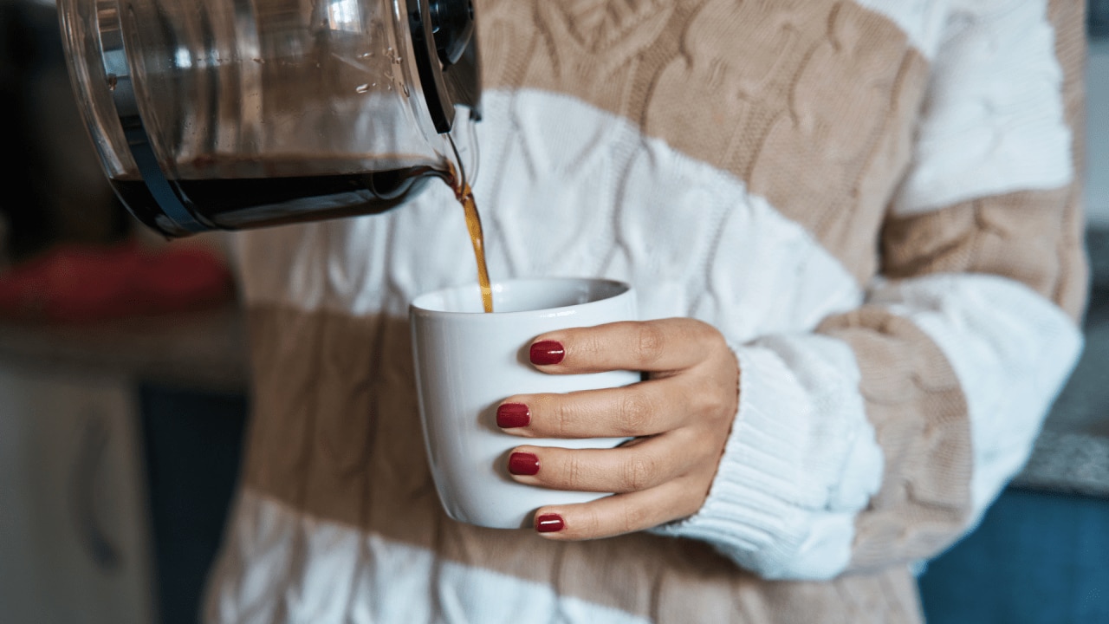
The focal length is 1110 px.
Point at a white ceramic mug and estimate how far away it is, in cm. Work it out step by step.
Pixel: (494, 375)
Edge pixels: (454, 517), (538, 280)
Size in the image = √((538 − 454)² + (517 − 280)²) = 251 px
Physical size ≈ 9.2 cm
Distance = focal length × physical size ÷ size in the image = 1110 × 9.2 ÷ 251 = 40.7 cm
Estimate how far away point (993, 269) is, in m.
0.56
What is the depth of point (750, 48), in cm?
54.7
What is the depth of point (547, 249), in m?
0.55
